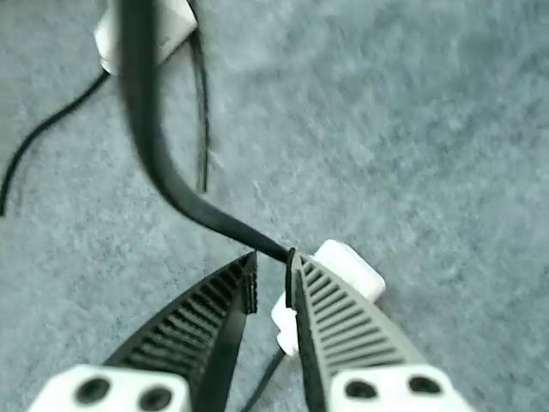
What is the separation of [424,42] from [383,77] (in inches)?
0.89

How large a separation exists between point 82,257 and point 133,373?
17.2 centimetres

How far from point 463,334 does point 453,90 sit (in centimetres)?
10.9

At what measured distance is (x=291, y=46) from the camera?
0.19m

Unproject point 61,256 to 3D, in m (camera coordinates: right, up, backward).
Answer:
(-0.122, -0.032, -0.232)

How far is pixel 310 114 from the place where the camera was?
7.46 inches

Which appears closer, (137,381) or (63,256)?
(137,381)

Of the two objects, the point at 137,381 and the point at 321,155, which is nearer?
the point at 137,381

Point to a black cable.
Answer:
[162,168]

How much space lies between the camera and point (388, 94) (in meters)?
0.18

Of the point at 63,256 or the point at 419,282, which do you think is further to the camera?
the point at 63,256

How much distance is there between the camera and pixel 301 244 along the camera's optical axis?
19.2 centimetres

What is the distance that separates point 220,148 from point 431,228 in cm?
10.9

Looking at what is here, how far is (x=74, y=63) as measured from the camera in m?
0.23

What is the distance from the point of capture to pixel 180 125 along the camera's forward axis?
209mm

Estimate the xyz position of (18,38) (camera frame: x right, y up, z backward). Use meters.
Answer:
(-0.153, 0.101, -0.240)

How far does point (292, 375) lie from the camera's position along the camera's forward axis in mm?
194

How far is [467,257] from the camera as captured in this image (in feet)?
0.57
